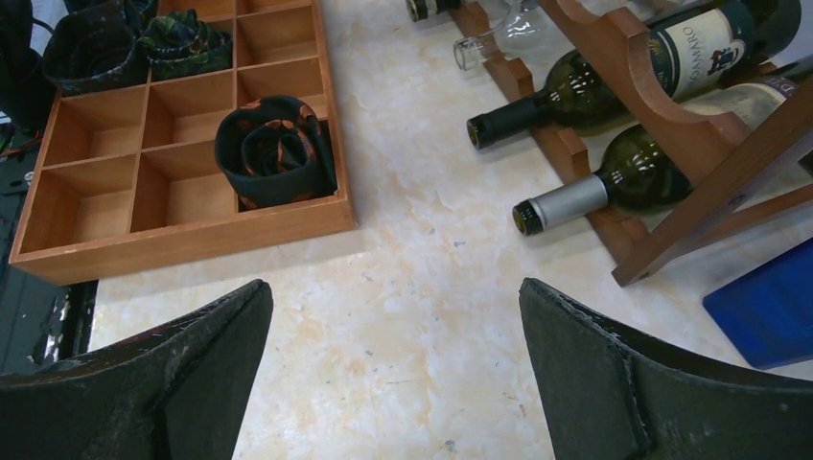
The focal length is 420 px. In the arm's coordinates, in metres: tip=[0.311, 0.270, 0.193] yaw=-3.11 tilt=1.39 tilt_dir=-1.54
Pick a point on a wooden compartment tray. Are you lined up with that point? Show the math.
Wooden compartment tray: at (130, 210)
Where the gripper would land, going straight down: (403, 381)
Offset right in the image ~ -0.217 m
Offset up in the image ~ 0.122 m
Image right, in the arm's axes = (cos(yaw), sin(yaw)) = (cos(-3.11), sin(-3.11)) = (-1.000, -0.032)
Image up, in the arm's axes = (-sin(yaw), cos(yaw)) = (0.032, -1.000)
Move = offset right * image right + offset up * image up = -0.217 * (-1.000, -0.032) + 0.122 * (0.032, -1.000) = (0.221, -0.115) m
New position = tip + move = (0.311, 0.270) + (0.221, -0.115) = (0.532, 0.155) m
Distance to move = sqrt(0.221**2 + (-0.115)**2) = 0.249 m
Lined up (within 0.02 m)? 0.249 >= 0.02, so no
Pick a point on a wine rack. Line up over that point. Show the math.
Wine rack: at (730, 158)
Where the gripper would land, going straight down: (403, 381)
Offset right in the image ~ 0.166 m
Offset up in the image ~ 0.077 m
Image right, in the arm's axes = (cos(yaw), sin(yaw)) = (cos(-3.11), sin(-3.11)) = (-1.000, -0.032)
Image up, in the arm's axes = (-sin(yaw), cos(yaw)) = (0.032, -1.000)
Move = offset right * image right + offset up * image up = 0.166 * (-1.000, -0.032) + 0.077 * (0.032, -1.000) = (-0.164, -0.082) m
New position = tip + move = (0.311, 0.270) + (-0.164, -0.082) = (0.147, 0.188) m
Distance to move = sqrt((-0.164)**2 + (-0.082)**2) = 0.183 m
Lined up before the move (within 0.02 m)? 0.183 >= 0.02, so no
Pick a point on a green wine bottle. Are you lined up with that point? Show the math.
Green wine bottle: at (715, 37)
Where the gripper would land, going straight down: (403, 381)
Offset right in the image ~ 0.260 m
Offset up in the image ~ 0.252 m
Image right, in the arm's axes = (cos(yaw), sin(yaw)) = (cos(-3.11), sin(-3.11)) = (-1.000, -0.032)
Image up, in the arm's axes = (-sin(yaw), cos(yaw)) = (0.032, -1.000)
Move = offset right * image right + offset up * image up = 0.260 * (-1.000, -0.032) + 0.252 * (0.032, -1.000) = (-0.252, -0.260) m
New position = tip + move = (0.311, 0.270) + (-0.252, -0.260) = (0.059, 0.010) m
Distance to move = sqrt((-0.252)**2 + (-0.260)**2) = 0.362 m
Lined up (within 0.02 m)? 0.362 >= 0.02, so no
